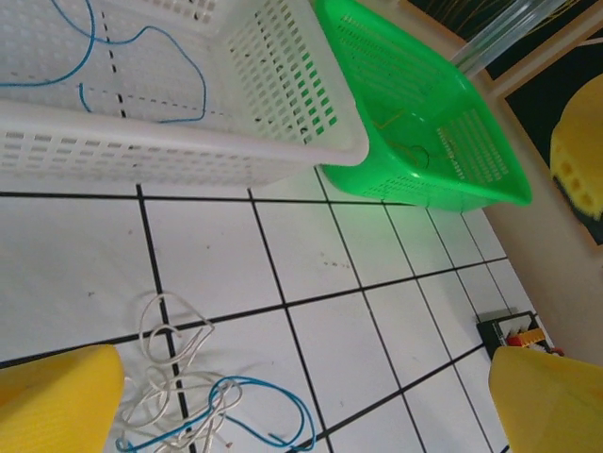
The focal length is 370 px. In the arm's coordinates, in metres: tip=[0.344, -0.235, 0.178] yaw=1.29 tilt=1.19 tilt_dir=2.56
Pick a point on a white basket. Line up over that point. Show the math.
White basket: at (281, 115)
Going straight down, the gripper lands at: (120, 434)
Error right in the picture ≈ 0.058 m
Error up in the picture ≈ 0.261 m
Picture right, in the arm's axes = (cos(yaw), sin(yaw)) = (cos(1.29), sin(1.29)) = (0.277, 0.961)
Picture up, in the arm's axes = (-sin(yaw), cos(yaw)) = (-0.961, 0.277)
Move = error right · picture right + error up · picture up = 0.058 · (0.277, 0.961) + 0.261 · (-0.961, 0.277) = (-0.235, 0.128) m
Target = tip + move = (0.344, -0.235) + (-0.235, 0.128) = (0.109, -0.107) m
Length of the move = √((-0.235)² + 0.128²) = 0.268 m
Lined up before moving (within 0.02 m)? 0.268 ≥ 0.02, so no
